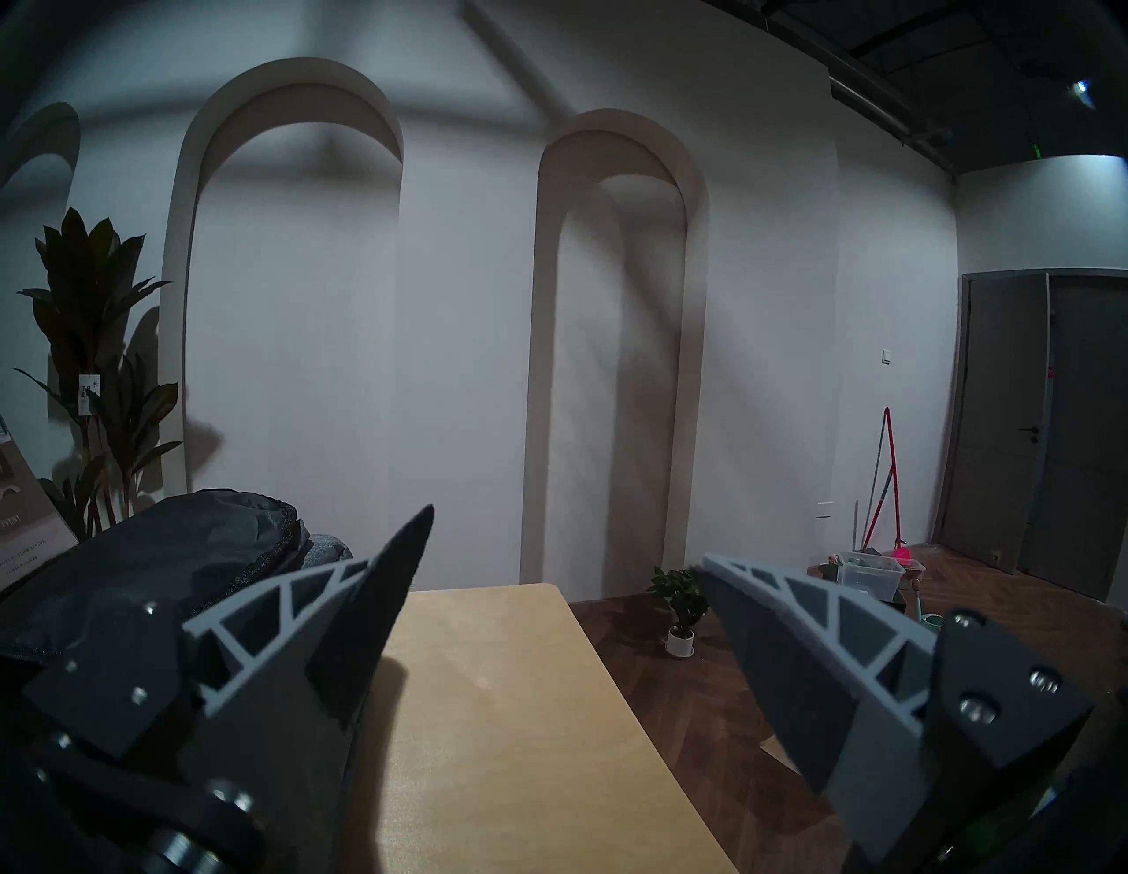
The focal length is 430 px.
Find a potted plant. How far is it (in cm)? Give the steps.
Position in the image: (679, 587)
Edge pixels: (669, 571), (693, 646)
Span in the image = sqrt((693 - 669)^2 + (646 - 571)^2) = 79 px
True span ≈ 31.1 cm
Depth = focal length * true span / span in the image = 430 * 31.1 / 79 = 169.3 cm
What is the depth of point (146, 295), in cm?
107.6
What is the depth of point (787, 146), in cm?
188.5
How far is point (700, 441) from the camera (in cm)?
190.9
